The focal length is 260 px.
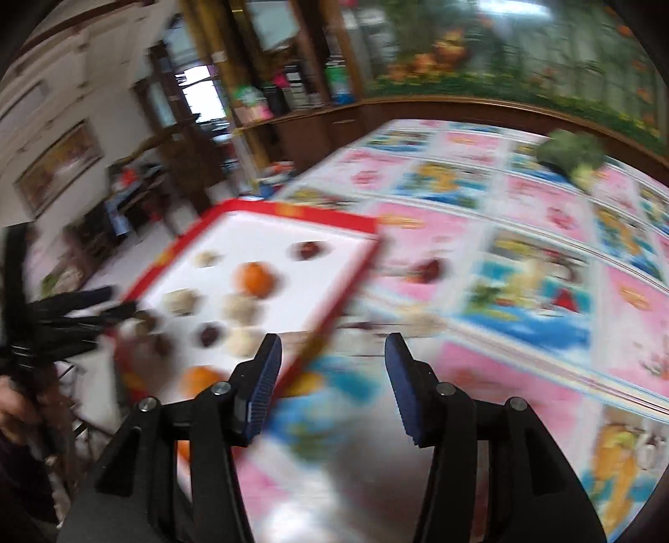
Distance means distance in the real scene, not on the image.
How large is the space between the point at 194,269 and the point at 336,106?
137.3cm

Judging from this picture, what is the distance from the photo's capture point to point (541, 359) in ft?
0.424

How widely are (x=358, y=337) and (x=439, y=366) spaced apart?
6.5 cm

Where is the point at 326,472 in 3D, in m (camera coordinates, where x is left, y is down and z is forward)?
(0.003, 0.120, 0.123)

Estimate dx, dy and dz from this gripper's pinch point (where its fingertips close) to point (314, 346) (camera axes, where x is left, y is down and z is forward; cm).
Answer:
(1.4, 1.6, 5.5)

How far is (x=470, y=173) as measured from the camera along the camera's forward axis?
0.322m

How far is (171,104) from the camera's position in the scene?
2399 millimetres

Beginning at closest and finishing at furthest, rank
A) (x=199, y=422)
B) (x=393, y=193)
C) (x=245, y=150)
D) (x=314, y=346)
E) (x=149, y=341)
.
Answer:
(x=199, y=422), (x=314, y=346), (x=149, y=341), (x=393, y=193), (x=245, y=150)

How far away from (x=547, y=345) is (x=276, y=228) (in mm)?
310

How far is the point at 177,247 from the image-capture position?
1.040 ft

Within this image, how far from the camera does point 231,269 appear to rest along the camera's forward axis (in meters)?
0.278

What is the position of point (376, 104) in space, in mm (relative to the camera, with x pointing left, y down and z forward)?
(-246, -935, 1169)

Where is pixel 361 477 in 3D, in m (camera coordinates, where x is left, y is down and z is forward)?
(-0.017, 0.120, 0.117)

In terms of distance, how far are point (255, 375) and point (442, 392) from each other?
2.52 inches

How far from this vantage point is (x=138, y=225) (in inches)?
123.27

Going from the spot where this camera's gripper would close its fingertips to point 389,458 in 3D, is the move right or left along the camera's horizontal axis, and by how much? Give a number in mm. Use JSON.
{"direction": "right", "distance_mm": 33}

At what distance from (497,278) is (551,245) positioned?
0.088 m

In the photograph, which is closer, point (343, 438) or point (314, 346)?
point (343, 438)

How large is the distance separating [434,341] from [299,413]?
10.7cm

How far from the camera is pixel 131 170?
2.652 meters

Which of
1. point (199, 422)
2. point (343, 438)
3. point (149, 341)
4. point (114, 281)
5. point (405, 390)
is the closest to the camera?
point (199, 422)

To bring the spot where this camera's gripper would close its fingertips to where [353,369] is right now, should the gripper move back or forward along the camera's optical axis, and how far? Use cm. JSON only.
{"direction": "forward", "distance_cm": 4.3}

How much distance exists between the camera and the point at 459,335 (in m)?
0.167

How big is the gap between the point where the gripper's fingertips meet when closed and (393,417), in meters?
0.065

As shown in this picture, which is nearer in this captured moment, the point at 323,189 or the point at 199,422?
the point at 199,422

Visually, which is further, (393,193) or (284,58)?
(284,58)

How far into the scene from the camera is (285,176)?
1682 millimetres
